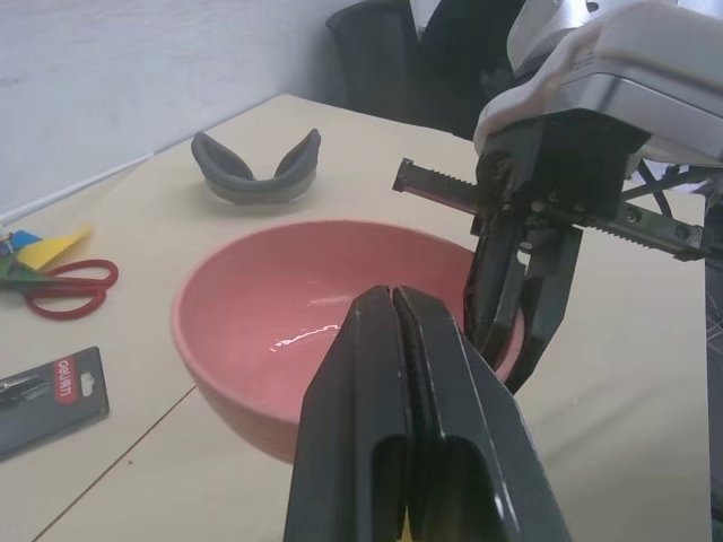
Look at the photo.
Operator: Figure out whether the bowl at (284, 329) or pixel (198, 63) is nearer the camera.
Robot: the bowl at (284, 329)
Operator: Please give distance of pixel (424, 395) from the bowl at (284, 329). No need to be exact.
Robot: ~0.15 metres
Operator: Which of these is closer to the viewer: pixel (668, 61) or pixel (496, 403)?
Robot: pixel (496, 403)
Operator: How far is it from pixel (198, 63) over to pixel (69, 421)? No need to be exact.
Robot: ~0.58 metres
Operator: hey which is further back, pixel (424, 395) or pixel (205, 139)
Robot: pixel (205, 139)
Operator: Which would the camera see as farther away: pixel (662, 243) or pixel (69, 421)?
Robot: pixel (69, 421)
